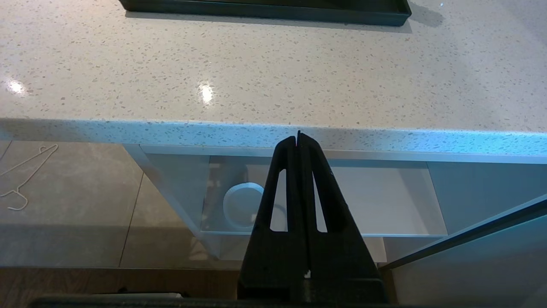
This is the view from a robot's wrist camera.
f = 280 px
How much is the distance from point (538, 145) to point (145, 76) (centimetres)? 39.8cm or so.
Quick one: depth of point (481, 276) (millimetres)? Its depth is about 546mm.
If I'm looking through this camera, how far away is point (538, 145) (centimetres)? It's about 27.1cm away.
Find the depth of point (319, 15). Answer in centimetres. Close to 32.2cm.
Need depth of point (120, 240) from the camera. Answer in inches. 39.7in, roughly.
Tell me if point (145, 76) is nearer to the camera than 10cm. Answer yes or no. No.
